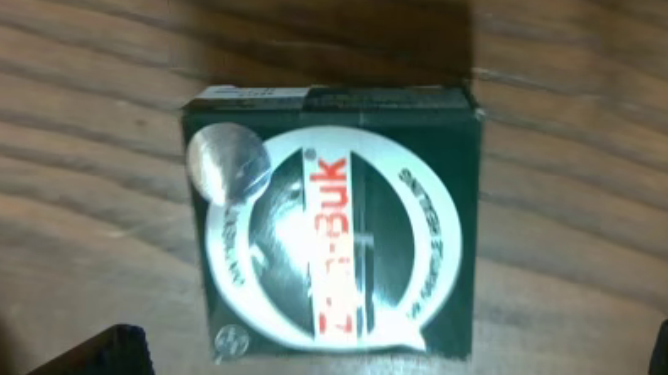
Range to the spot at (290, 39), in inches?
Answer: That's 5.1 inches.
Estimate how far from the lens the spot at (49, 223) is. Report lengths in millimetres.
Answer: 155 millimetres or so.
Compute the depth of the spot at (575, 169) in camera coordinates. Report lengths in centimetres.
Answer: Maybe 13.7 centimetres.
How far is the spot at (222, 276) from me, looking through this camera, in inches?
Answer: It's 4.8 inches away.
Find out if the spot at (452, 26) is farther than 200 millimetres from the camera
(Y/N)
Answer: N
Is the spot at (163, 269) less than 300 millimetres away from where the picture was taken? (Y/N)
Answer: Y
